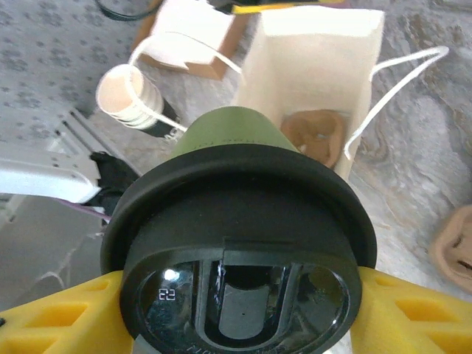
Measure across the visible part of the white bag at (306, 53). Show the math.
Real size ≈ 16.9 cm
Edge pixels: (259, 21), (383, 105)
Size in pixels = √((383 − 259)² + (105 − 21)²) = 150 px
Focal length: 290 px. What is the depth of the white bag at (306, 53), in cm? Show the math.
Distance = focal length × real size / size in pixels = 290 × 16.9 / 150 = 32.7 cm
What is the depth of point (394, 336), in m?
0.064
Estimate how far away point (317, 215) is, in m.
0.077
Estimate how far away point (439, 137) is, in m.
0.446
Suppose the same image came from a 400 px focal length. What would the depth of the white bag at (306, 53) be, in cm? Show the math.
Distance = focal length × real size / size in pixels = 400 × 16.9 / 150 = 45.1 cm
